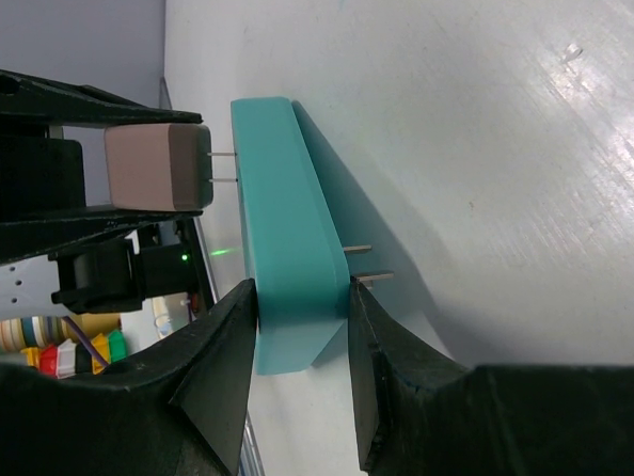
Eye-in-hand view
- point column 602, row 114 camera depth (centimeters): 8.5
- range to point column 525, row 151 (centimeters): 10.3
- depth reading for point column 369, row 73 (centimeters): 15.7
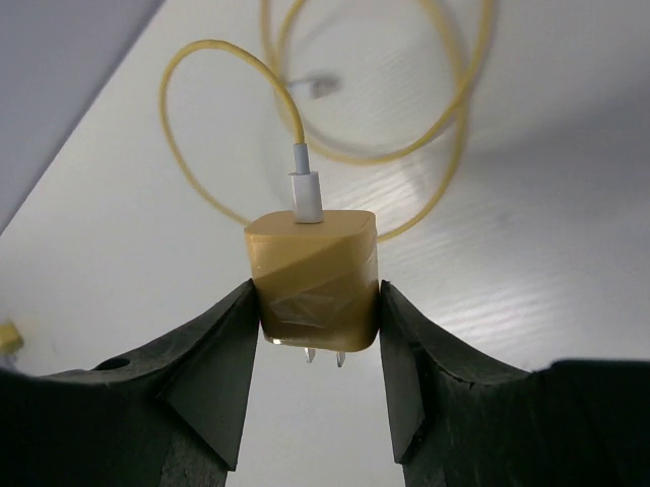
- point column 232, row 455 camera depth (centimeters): 10.7
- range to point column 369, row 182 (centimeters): 21.0
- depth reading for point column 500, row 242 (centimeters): 18.4
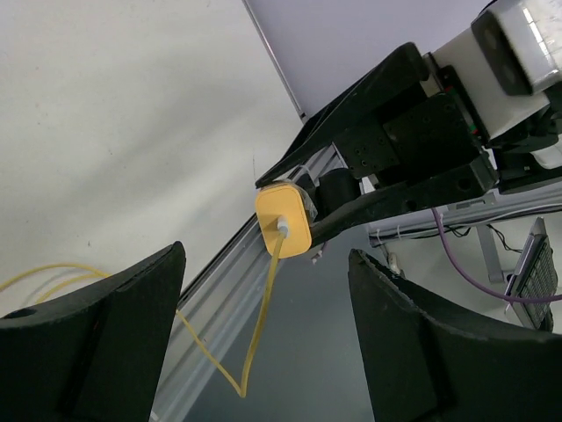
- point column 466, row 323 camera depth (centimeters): 7.2
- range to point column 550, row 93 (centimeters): 15.6
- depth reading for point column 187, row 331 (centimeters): 41.3
